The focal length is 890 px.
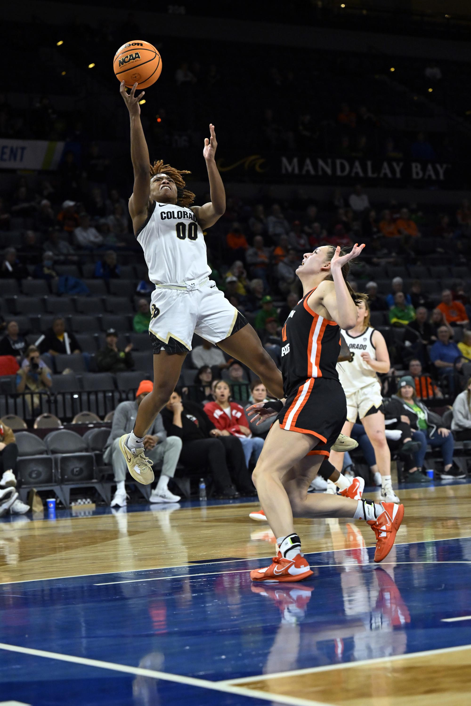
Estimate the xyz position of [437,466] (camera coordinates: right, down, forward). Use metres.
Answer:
(2.88, 1.62, 12.77)

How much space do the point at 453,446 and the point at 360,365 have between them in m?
4.45

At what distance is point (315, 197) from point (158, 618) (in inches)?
725

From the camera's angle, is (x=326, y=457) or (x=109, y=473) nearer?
(x=326, y=457)

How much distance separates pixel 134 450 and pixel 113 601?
190 centimetres

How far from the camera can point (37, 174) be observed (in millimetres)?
18375

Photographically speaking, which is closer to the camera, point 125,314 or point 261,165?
point 125,314

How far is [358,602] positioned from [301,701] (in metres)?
1.41

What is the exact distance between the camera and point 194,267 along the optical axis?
5711mm

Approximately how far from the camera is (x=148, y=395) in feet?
18.7

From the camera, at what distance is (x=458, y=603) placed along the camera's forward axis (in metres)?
3.63

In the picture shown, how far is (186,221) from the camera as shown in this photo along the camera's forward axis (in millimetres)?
5742

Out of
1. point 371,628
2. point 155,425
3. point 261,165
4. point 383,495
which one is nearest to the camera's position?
point 371,628

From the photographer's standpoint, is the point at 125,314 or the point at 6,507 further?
the point at 125,314

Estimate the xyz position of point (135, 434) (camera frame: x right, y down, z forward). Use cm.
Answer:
(-66, 54, 596)

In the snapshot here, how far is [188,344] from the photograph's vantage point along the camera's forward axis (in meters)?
5.59

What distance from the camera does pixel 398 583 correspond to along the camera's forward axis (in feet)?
13.8

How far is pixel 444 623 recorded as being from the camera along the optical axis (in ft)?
10.7

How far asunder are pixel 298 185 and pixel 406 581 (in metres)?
17.6

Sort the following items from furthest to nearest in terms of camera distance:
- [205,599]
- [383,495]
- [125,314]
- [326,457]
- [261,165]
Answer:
[261,165] → [125,314] → [383,495] → [326,457] → [205,599]

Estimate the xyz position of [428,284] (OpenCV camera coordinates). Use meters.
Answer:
(3.95, -1.40, 18.27)

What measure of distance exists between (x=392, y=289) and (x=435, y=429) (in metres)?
5.34

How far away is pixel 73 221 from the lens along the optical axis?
55.3ft
